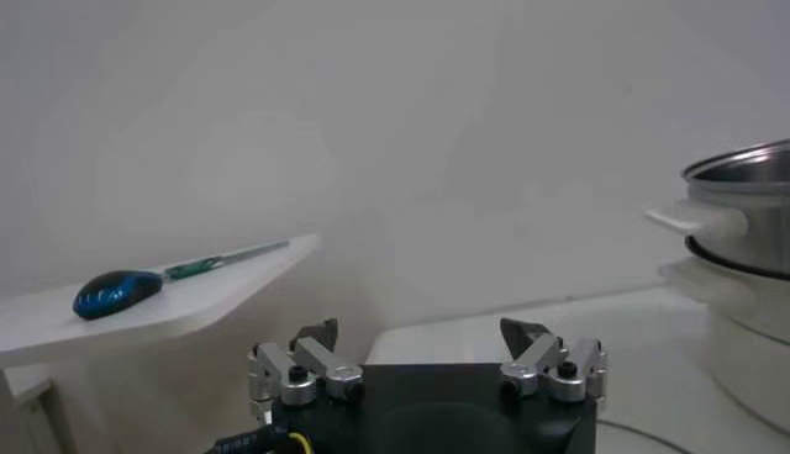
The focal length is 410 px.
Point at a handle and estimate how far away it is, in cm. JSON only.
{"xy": [693, 217], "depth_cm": 33.4}
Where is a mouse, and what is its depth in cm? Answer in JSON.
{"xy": [116, 289], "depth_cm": 39.9}
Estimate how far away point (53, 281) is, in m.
0.761
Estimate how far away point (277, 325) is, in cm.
74.8
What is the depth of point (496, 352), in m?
0.571
